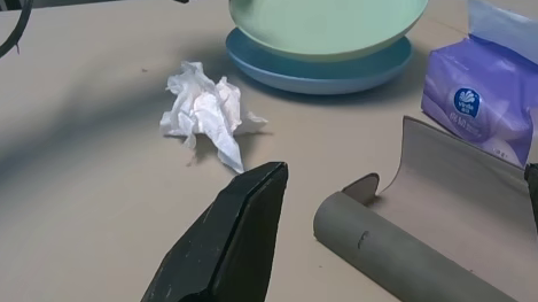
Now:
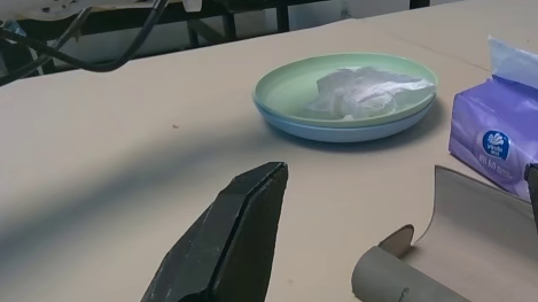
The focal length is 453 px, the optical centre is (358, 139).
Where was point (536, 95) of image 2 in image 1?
[510, 56]
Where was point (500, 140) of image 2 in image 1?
[471, 98]
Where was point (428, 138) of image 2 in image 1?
[400, 91]
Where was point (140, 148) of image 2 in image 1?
[107, 90]
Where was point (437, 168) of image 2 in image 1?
[406, 119]
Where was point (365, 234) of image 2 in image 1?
[331, 183]
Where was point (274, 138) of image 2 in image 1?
[246, 87]
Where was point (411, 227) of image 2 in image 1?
[376, 176]
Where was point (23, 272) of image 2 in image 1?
out of view
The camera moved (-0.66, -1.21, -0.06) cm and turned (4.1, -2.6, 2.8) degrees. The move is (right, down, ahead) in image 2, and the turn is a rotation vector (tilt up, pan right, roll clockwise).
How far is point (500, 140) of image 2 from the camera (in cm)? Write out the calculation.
In image 1: (471, 98)
Lens distortion: small
Corrected for the turn = (471, 98) rotated by (-4.1, 2.6, -2.8) degrees = (491, 124)
Parallax in y = 124 - 140 = -16 px
Pixels from centre = 124 - 139 = -15 px
Depth = (focal length * move down - pixels from centre * move ahead) / parallax = (453 * (-1.21) - (-15) * (-0.06)) / (-16) = (-548.13 - 0.9) / (-16) = -549.03 / (-16) = 34.3 cm
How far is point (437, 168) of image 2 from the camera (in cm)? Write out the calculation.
In image 1: (406, 119)
Lens distortion: small
Corrected for the turn = (406, 119) rotated by (-4.1, 2.6, -2.8) degrees = (427, 149)
Parallax in y = 149 - 168 = -19 px
Pixels from centre = 149 - 139 = 10 px
Depth = (focal length * move down - pixels from centre * move ahead) / parallax = (453 * (-1.21) - 10 * (-0.06)) / (-19) = (-548.13 - (-0.6)) / (-19) = -547.53 / (-19) = 28.8 cm
